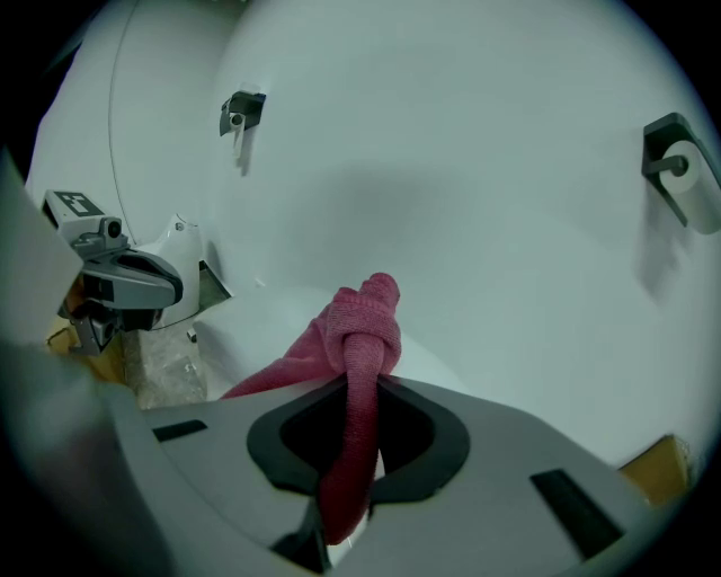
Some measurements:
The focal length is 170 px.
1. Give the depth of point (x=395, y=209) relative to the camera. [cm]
Approximately 28.2 centimetres.
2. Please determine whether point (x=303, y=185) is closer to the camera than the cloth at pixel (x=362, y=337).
No.
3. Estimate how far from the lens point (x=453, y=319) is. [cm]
Approximately 28.6 centimetres.
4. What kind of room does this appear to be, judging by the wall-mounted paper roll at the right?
A bathroom or toilet
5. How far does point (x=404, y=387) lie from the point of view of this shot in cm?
Approximately 8.4 centimetres.
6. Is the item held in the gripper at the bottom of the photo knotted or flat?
Knotted
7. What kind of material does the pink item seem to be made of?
Soft fabric, like towelling
